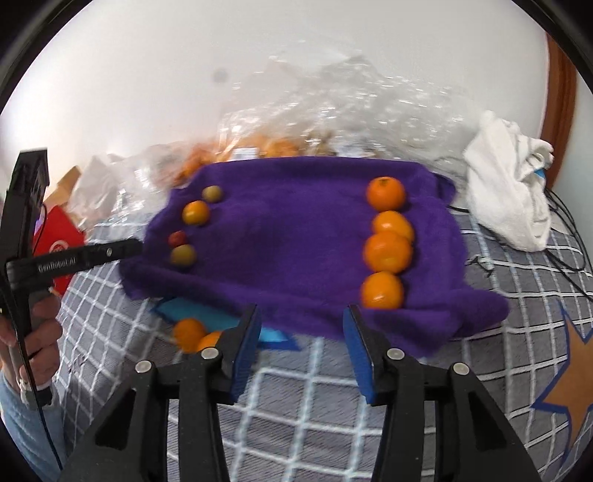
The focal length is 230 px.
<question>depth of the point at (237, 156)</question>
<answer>About 14.0 inches.</answer>
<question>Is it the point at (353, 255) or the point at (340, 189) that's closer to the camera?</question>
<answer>The point at (353, 255).</answer>
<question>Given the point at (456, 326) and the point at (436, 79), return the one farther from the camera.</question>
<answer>The point at (436, 79).</answer>
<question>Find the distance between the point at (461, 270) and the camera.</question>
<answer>About 6.4 inches.</answer>
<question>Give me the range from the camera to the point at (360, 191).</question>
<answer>About 10.8 inches.</answer>
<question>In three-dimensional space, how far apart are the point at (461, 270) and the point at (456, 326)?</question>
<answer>About 2.3 inches.</answer>
